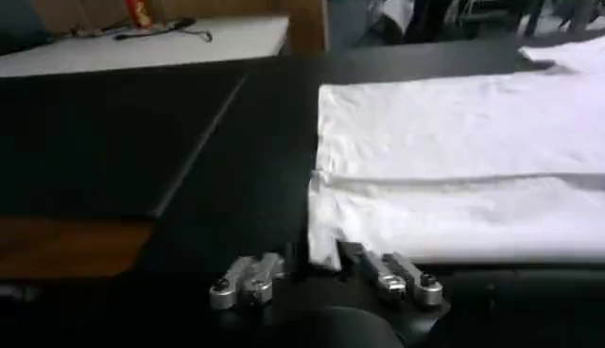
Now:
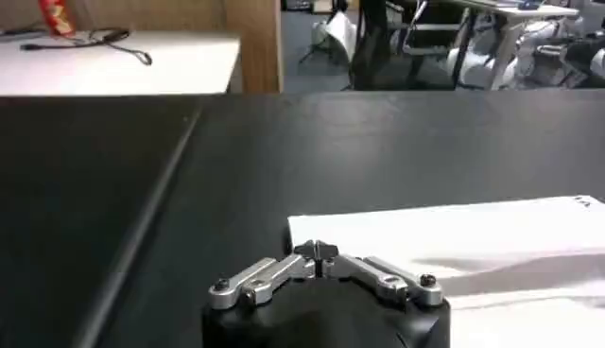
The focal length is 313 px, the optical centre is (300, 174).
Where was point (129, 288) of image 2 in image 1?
[194, 175]
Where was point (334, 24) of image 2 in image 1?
[389, 3]
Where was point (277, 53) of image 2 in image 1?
[324, 25]
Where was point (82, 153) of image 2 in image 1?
[160, 101]
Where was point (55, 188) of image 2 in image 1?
[142, 122]
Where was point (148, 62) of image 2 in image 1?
[209, 40]
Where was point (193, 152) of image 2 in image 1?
[243, 96]
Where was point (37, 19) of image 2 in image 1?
[124, 16]
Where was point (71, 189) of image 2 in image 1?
[153, 122]
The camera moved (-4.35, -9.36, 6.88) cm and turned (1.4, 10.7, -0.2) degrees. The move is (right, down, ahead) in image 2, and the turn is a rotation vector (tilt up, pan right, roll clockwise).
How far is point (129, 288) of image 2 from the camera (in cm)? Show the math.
Same point in image 1: (194, 175)
Lens distortion: small
With the camera's turn undone = (194, 175) rotated by (-1.4, -10.7, 0.2) degrees = (123, 183)
Parallax in y = 183 - 288 = -105 px
Pixels from centre = 183 - 174 = 9 px
Depth = (focal length × move down - pixels from centre × move ahead) / parallax = (313 × (-9.36) - 9 × 6.88) / (-105) = (-2929.68 - 61.92) / (-105) = -2991.6 / (-105) = 28.5 cm
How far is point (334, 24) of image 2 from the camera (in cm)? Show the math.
Same point in image 1: (389, 3)
Lens distortion: small
With the camera's turn undone = (389, 3) rotated by (-1.4, -10.7, 0.2) degrees = (328, 19)
Parallax in x = 328 - 334 = -6 px, too small to triangulate
Estimated depth ≈ 331.2 cm
